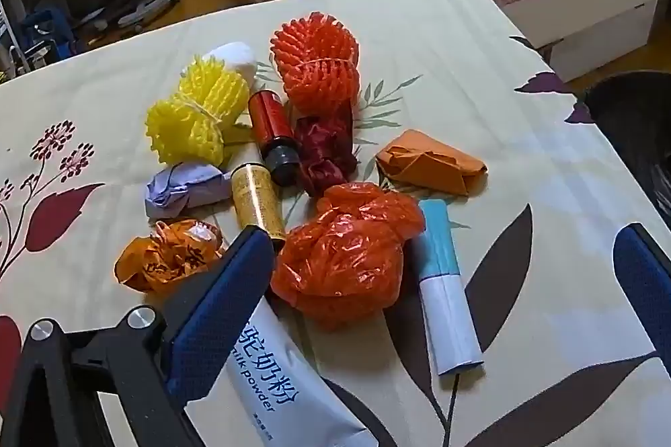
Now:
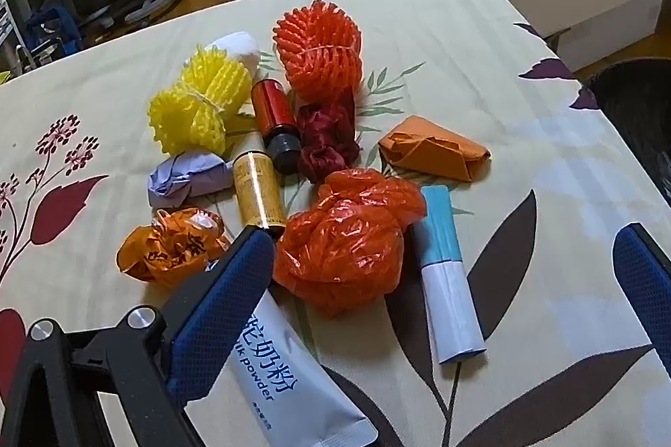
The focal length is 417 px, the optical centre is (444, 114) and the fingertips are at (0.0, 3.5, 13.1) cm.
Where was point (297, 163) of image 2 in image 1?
[295, 175]
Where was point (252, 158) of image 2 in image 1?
[250, 171]
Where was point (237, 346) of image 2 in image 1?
[238, 355]
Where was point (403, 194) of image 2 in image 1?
[402, 209]
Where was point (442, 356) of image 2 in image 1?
[440, 368]
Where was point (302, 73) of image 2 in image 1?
[300, 86]
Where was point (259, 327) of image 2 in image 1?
[260, 339]
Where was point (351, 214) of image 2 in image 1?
[351, 228]
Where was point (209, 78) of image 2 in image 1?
[207, 88]
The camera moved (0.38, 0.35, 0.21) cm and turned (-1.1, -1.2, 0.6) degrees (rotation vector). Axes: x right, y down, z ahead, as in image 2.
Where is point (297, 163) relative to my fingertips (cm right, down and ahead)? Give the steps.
Same point in image 1: (295, 175)
Lens distortion: small
With the camera's turn undone = (295, 175) rotated by (1.1, 1.2, -0.6) degrees = (306, 168)
Parallax in x = 306 - 297 = 9 px, too small to triangulate
Depth by eye ≈ 22.2 cm
Right of the camera ≈ -8.3 cm
Down from the camera ≈ 2.7 cm
Offset = (right, down, depth) - fingertips = (-8.3, 2.7, 22.2) - (0.0, 3.5, 13.1) = (-8.3, -0.8, 9.1) cm
Is that point where the fingertips would close? no
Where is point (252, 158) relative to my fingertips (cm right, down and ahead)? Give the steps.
Same point in image 1: (250, 171)
Lens distortion: too large to triangulate
Depth by eye ≈ 20.5 cm
Right of the camera ≈ -10.3 cm
Down from the camera ≈ 2.4 cm
Offset = (right, down, depth) - fingertips = (-10.3, 2.4, 20.5) - (0.0, 3.5, 13.1) = (-10.3, -1.1, 7.4) cm
Is that point where the fingertips would close? no
